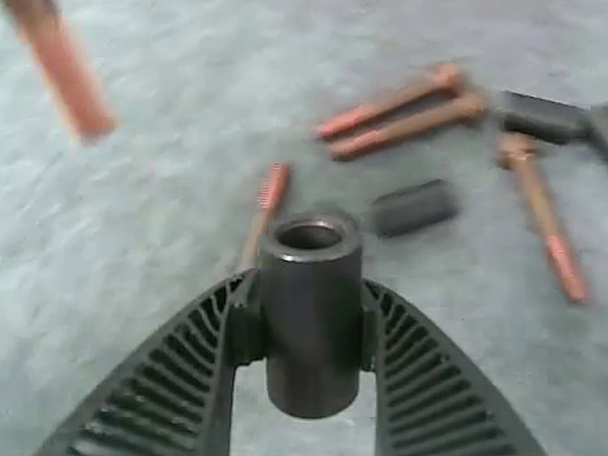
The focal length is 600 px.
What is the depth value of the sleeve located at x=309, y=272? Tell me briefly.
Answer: Somewhere near 11.4 centimetres.
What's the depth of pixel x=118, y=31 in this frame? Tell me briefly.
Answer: Approximately 35.3 centimetres.
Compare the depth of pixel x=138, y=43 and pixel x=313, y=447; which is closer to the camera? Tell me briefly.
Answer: That's pixel x=313, y=447.
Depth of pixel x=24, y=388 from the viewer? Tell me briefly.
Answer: Depth: 27.5 centimetres.
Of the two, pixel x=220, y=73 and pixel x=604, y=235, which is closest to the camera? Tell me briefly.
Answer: Pixel x=604, y=235 is closer to the camera.
